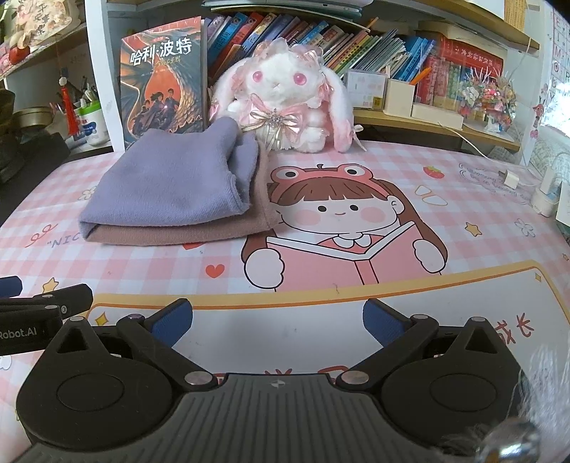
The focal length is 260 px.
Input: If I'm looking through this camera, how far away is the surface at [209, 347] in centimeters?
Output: It's roughly 16.9 cm from the lens.
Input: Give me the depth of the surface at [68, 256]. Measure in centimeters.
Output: 23.6 cm or so.
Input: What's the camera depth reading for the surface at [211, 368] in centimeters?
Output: It's about 15.7 cm away.
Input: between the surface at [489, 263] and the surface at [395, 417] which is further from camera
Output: The surface at [489, 263], I'd say.
